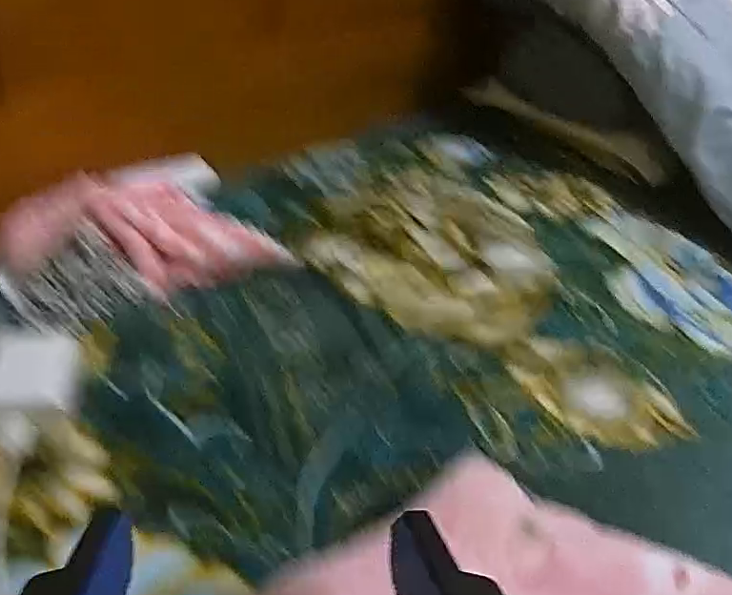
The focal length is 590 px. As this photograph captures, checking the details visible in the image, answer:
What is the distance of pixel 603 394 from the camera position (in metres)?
0.358

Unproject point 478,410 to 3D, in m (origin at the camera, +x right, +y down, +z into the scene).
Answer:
(0.066, 0.063, 0.327)

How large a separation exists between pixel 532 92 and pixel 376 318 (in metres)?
0.449

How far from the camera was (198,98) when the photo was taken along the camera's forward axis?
46.0 centimetres

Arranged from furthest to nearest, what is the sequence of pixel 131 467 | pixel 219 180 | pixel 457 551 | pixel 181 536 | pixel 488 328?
pixel 219 180 > pixel 488 328 > pixel 131 467 > pixel 181 536 > pixel 457 551

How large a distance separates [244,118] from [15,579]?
1.403 ft

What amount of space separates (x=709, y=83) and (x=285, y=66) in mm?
435

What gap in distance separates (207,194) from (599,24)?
43.7cm

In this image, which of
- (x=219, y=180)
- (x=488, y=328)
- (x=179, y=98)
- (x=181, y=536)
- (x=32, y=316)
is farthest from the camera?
(x=219, y=180)

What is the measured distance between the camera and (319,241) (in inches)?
17.48

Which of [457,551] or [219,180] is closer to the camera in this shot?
[457,551]

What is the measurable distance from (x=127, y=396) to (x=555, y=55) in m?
0.596

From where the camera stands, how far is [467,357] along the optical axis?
14.28 inches

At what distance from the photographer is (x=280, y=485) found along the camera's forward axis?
25.8cm

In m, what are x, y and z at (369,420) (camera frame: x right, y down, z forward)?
(0.002, 0.065, 0.305)

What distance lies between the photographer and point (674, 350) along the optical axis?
0.409 meters

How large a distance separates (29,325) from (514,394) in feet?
0.955

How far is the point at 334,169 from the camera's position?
556 millimetres

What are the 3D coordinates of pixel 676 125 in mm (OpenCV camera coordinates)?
(330, -184, 532)

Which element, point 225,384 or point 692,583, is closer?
point 692,583

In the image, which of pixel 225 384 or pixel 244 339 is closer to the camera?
pixel 225 384

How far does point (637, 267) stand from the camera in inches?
19.59

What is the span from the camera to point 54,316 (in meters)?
0.294
